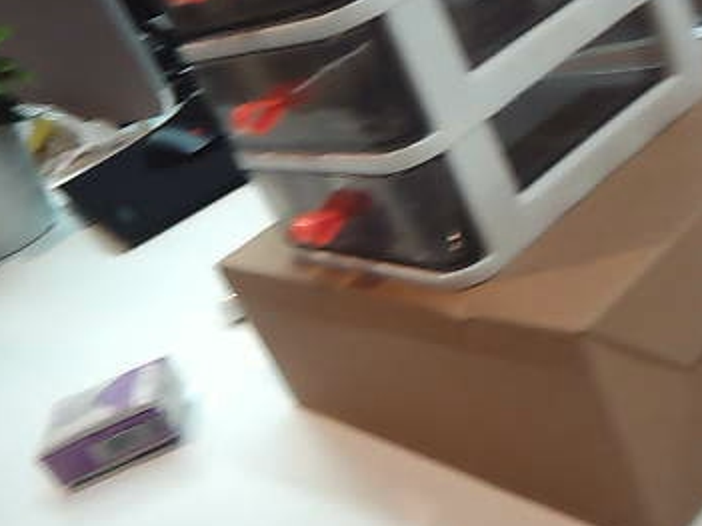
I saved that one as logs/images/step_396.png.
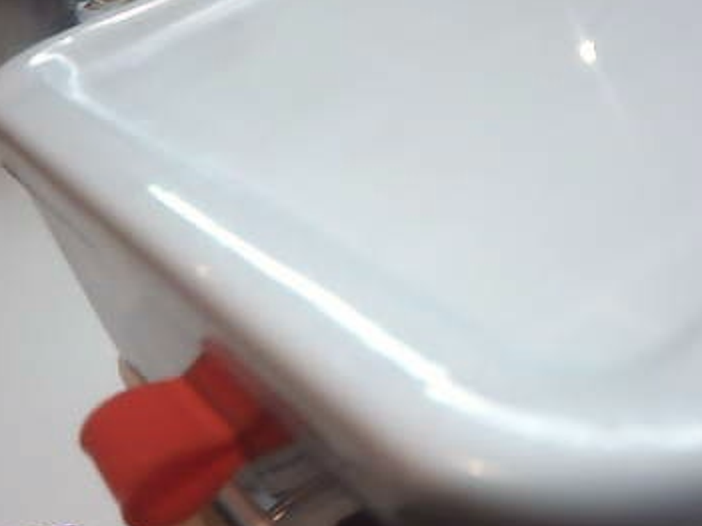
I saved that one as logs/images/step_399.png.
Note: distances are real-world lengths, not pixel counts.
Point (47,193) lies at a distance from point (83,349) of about 0.440 m.
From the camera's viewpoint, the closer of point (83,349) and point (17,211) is point (83,349).
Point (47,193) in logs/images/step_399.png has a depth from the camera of 0.113 m.
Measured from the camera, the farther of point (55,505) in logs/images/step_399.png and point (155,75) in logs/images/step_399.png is point (55,505) in logs/images/step_399.png.
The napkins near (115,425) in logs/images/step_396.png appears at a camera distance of 0.498 m.
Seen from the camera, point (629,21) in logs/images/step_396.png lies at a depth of 0.360 m.
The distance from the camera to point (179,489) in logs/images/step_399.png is 0.097 m.
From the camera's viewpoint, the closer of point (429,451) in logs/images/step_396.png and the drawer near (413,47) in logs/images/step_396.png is the drawer near (413,47) in logs/images/step_396.png.
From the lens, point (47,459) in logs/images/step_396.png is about 0.503 m away.
